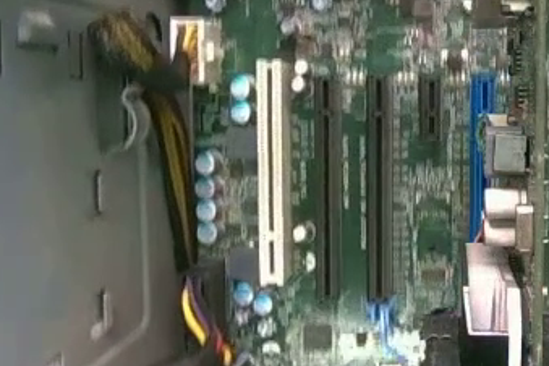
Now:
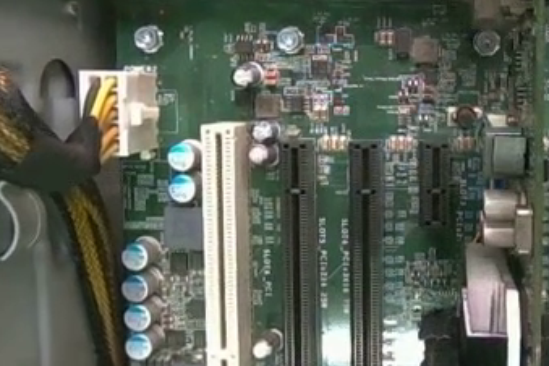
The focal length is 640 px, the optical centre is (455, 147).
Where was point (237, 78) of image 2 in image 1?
[283, 28]
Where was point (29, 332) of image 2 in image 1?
[135, 209]
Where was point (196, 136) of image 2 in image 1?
[252, 72]
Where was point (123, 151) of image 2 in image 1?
[201, 79]
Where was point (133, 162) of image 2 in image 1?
[203, 95]
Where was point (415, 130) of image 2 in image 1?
[416, 69]
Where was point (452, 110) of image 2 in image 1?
[444, 55]
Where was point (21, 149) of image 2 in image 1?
[148, 63]
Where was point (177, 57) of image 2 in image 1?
[236, 14]
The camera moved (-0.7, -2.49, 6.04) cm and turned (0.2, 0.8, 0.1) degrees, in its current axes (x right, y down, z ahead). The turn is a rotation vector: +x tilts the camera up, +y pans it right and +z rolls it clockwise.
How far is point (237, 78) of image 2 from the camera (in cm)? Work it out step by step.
Match in image 1: (283, 28)
Lens distortion: small
Corrected for the turn = (283, 28) rotated by (-0.2, -0.8, -0.1) degrees = (273, 30)
Shift in y = 30 - 78 = -48 px
Pixels from centre = 30 - 147 = -117 px
Depth = (focal length * move down - pixels from centre * move ahead) / shift = (640 * (-2.49) - (-117) * 6.04) / (-48) = (-1593.6 - (-706.68)) / (-48) = -886.92 / (-48) = 18.5 cm
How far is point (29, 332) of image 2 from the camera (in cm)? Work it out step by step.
Match in image 1: (135, 209)
Lens distortion: too large to triangulate
Depth by eye ~ 16.2 cm
